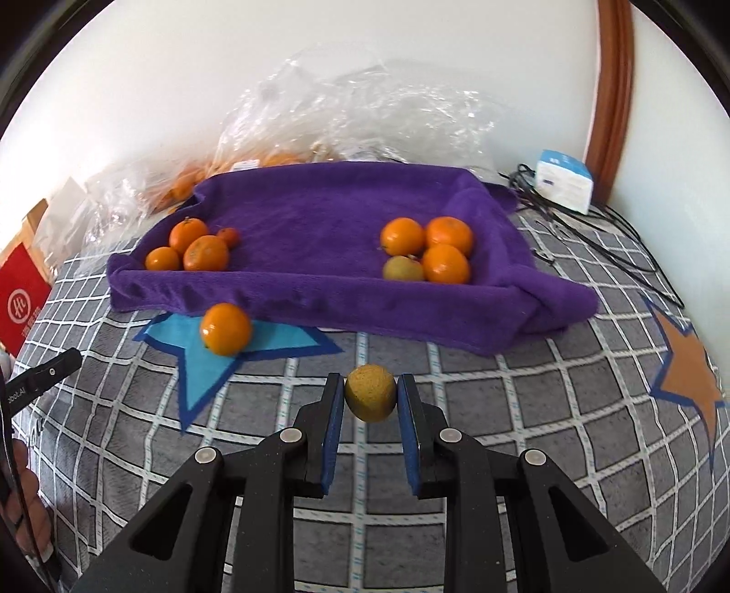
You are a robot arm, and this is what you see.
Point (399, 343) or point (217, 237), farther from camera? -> point (217, 237)
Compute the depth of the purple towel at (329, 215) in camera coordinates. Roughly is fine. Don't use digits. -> twenty-seven centimetres
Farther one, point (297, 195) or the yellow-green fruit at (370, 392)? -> point (297, 195)
